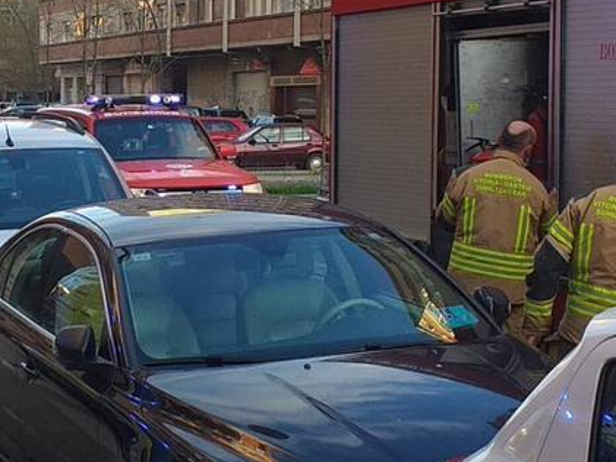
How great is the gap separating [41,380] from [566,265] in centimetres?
223

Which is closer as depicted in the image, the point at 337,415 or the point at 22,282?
the point at 337,415

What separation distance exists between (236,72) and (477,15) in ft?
148

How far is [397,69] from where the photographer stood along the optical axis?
10.9 meters

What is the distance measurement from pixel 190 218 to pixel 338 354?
1064mm

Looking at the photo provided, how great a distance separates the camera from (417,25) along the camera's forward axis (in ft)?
35.0

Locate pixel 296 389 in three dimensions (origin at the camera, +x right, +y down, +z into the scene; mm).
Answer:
(-44, 543, 4733)

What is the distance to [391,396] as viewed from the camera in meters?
4.71

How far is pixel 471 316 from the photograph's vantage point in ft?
18.5

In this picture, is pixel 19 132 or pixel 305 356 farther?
pixel 19 132

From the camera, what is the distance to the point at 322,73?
42.2 m

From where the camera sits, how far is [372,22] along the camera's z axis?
37.0 ft

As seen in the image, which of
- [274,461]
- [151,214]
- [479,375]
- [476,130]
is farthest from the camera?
[476,130]

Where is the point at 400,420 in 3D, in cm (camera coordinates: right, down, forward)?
(29, 61, 453)

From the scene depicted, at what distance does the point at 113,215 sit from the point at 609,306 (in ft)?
7.02

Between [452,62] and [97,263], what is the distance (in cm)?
544

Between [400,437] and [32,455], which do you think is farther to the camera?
[32,455]

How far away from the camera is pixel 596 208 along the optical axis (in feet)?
18.8

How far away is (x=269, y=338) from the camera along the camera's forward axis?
17.1 ft

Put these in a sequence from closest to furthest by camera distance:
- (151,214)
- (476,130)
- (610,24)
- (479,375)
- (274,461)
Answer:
(274,461)
(479,375)
(151,214)
(610,24)
(476,130)

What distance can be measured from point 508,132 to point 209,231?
2.48m

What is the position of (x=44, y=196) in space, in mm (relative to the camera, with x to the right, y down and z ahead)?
(-1834, -236, 9354)

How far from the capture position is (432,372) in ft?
16.4
